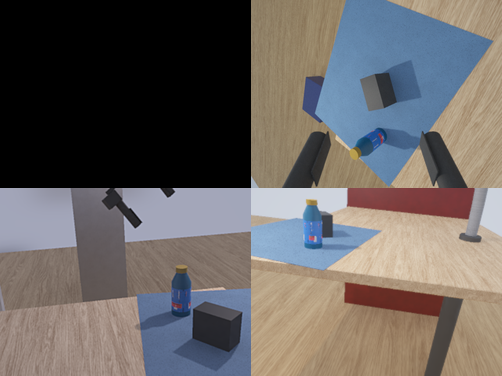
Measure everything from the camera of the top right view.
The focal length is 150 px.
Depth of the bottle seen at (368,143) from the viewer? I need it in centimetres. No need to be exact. 42 cm
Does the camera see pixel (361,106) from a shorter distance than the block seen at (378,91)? no
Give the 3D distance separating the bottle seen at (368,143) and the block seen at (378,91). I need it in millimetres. 147 mm
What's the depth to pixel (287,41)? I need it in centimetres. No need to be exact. 227 cm
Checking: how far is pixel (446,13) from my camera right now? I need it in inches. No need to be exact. 14 in
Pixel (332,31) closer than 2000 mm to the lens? yes
